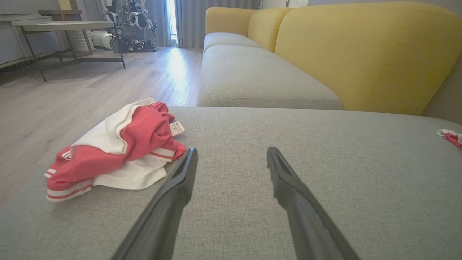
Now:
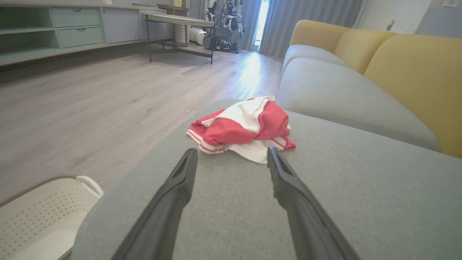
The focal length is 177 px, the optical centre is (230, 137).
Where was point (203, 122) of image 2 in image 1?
[63, 155]
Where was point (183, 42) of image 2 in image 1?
[86, 49]
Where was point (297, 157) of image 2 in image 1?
hidden
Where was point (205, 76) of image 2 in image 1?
[119, 84]
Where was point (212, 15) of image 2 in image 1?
[114, 14]
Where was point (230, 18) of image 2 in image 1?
[136, 15]
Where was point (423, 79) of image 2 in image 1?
[318, 46]
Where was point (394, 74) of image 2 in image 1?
[296, 46]
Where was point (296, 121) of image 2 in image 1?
[198, 117]
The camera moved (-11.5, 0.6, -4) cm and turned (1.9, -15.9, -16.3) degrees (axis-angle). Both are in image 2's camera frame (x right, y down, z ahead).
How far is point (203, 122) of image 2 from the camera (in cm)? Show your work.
Match in image 1: (63, 155)
Lens distortion: too large to triangulate
Depth by eye ≈ 35.2 cm
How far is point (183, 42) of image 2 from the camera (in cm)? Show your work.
Match in image 1: (86, 49)
Lens distortion: too large to triangulate
Depth by eye ≈ 296.3 cm
